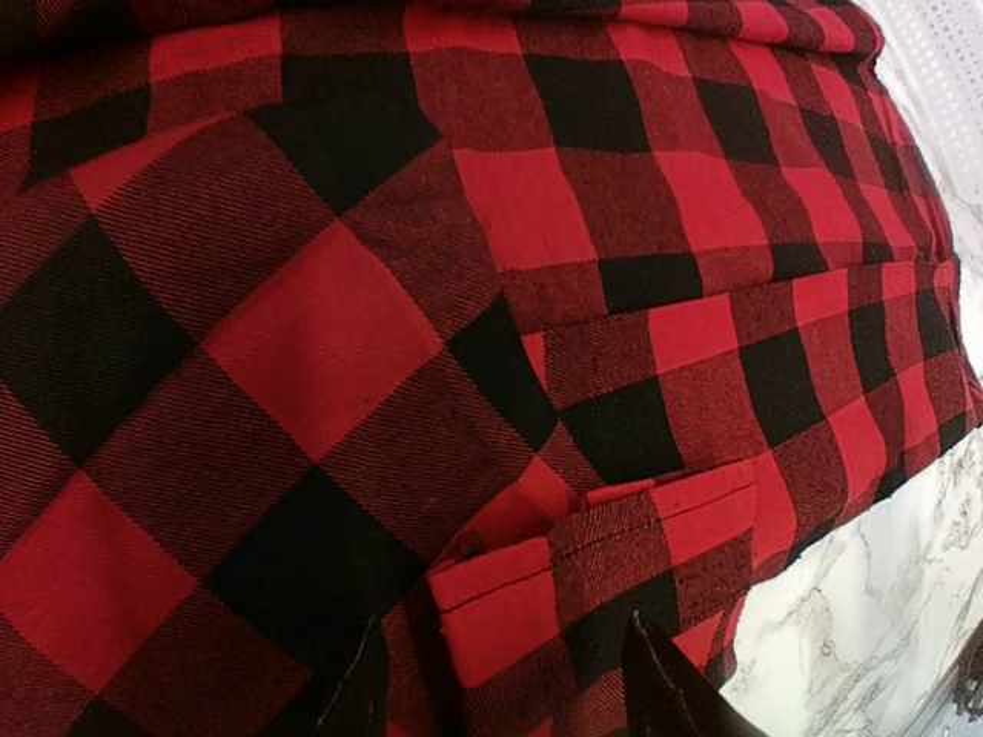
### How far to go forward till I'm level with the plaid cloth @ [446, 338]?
Approx. 0.04 metres

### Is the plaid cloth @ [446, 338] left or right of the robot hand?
Left

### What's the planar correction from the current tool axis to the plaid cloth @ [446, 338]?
0.01 metres left, then 0.05 metres up

